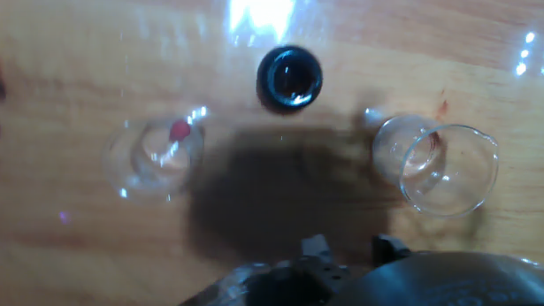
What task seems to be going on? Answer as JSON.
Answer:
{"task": "possibly handling or moving small items on a table", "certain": false}
I want to know how far pixel (476, 221) is from the camera. (in centimeters)
Answer:
44.4 cm
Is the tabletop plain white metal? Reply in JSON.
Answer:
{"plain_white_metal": false, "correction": "The tabletop is light brown with a wood grain look."}
Could you figure out which of the spot located at (289, 78) and pixel (149, 229) is farther away?
Answer:
Pixel (149, 229)
In the actual world, pixel (54, 139) is how far from the spot located at (289, 78)? (in centimeters)
Answer:
25.7 cm
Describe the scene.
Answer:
A blurry view looks down on a shiny, wood-look table with clear, glass-like objects at the left and right and a dark round object near the top middle. A small red item shows at the left clear object. Dark gripper parts are at the bottom edge, and a broad shadow falls across the middle.
